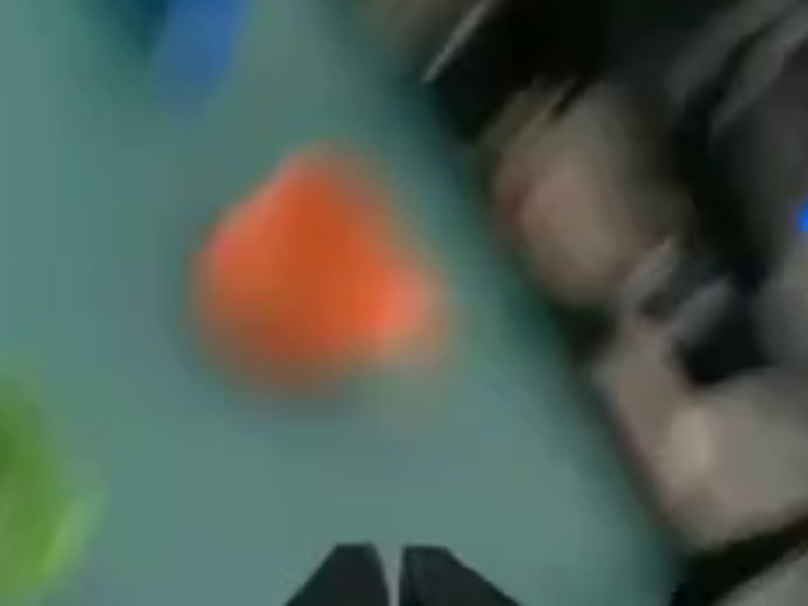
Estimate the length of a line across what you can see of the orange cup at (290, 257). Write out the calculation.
True size ≈ 8.5 cm
Opposite edges: (251, 197), (361, 368)
Size in the image = √((361 - 251)² + (368 - 197)²) = 203 px
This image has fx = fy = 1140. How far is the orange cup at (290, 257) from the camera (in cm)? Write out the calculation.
Depth = focal length × true size / size in the image = 1140 × 8.5 / 203 = 47.7 cm
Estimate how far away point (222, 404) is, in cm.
45.7
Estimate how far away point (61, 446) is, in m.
0.387
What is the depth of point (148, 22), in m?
0.497
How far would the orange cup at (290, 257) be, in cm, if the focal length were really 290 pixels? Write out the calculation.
Depth = focal length × true size / size in the image = 290 × 8.5 / 203 = 12.1 cm
